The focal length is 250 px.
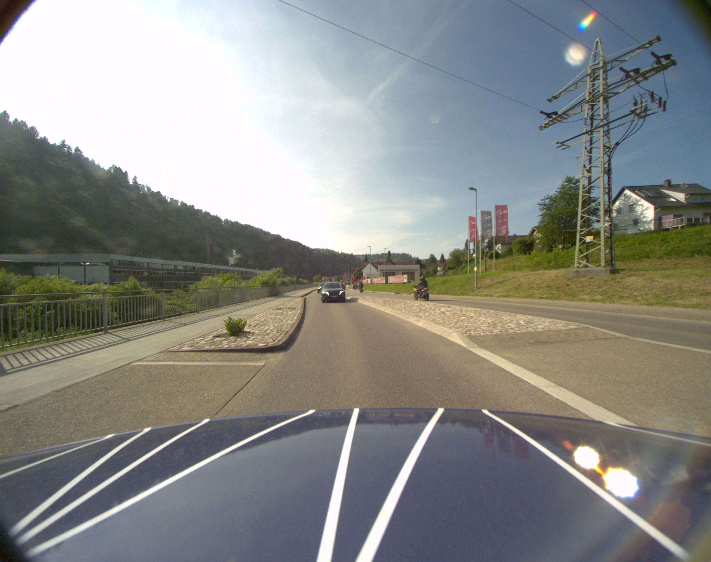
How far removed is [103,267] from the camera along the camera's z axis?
6333 centimetres

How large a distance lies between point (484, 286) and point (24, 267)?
10303 centimetres

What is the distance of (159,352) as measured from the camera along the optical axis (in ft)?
19.8

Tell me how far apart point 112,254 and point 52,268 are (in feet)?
48.8

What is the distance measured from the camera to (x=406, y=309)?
1184 cm

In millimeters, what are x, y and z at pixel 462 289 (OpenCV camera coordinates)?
(8911, 497, 21040)

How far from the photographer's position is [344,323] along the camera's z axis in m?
10.2

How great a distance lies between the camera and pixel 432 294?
54.8 feet

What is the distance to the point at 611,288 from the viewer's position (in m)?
12.3

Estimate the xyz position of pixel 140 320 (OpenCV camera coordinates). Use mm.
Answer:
(-7493, 1286, 8642)

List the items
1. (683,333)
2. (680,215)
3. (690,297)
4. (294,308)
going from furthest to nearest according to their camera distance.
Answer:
(680,215)
(294,308)
(690,297)
(683,333)

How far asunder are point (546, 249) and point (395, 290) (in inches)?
1569

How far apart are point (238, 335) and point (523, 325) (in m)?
8.01

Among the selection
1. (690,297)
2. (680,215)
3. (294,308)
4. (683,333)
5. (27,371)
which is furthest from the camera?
(680,215)

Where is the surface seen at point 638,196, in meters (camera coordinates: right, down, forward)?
(46.50, -14.40, 41.24)

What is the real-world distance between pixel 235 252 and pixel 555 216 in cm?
5557

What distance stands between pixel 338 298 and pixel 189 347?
13155 millimetres

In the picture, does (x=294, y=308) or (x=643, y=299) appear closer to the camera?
(x=643, y=299)

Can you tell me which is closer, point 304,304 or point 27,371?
point 27,371

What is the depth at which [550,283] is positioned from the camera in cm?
1523

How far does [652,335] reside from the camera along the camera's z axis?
6090 mm

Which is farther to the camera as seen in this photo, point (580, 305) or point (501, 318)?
point (580, 305)

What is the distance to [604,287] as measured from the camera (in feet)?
41.5
